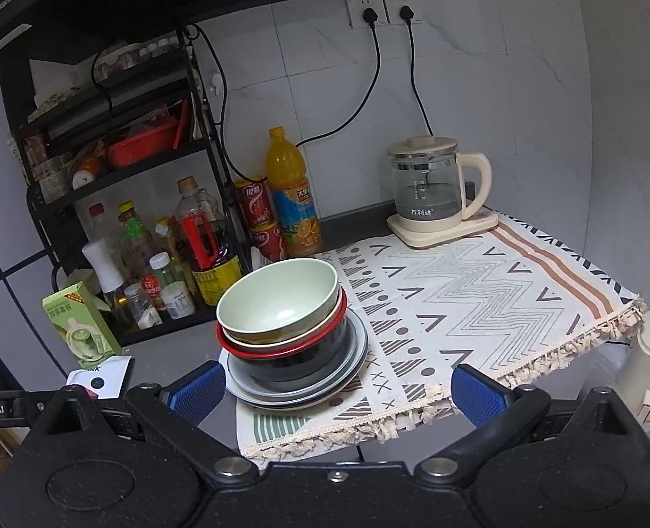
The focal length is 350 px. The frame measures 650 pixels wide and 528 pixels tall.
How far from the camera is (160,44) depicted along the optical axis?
0.484 meters

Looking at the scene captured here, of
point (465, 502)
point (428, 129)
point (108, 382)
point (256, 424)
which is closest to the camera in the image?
point (465, 502)

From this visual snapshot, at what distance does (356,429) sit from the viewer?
0.383 m

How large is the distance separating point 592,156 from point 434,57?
0.714m

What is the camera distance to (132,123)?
0.529 meters

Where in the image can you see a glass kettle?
(436, 192)

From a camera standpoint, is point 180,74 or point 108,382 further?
point 180,74

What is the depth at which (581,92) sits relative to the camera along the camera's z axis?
813mm

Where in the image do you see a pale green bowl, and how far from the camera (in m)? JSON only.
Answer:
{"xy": [280, 300], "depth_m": 0.480}

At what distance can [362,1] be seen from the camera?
24.17 inches

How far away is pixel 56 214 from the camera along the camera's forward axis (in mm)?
604

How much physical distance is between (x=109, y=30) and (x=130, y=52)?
65 millimetres

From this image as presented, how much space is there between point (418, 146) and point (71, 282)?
2.629 ft

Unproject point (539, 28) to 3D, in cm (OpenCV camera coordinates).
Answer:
(60.7, -69.4, 70.2)

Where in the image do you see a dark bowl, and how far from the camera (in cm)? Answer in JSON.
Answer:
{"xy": [299, 366], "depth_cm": 38.4}

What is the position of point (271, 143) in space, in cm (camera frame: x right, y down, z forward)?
(-10.8, -24.3, 67.5)

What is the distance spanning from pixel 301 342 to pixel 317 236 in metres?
0.421

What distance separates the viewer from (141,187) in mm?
696

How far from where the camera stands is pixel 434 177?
0.645 metres

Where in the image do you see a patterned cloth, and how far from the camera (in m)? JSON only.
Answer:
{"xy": [492, 291], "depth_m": 0.526}

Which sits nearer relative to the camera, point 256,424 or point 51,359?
point 256,424
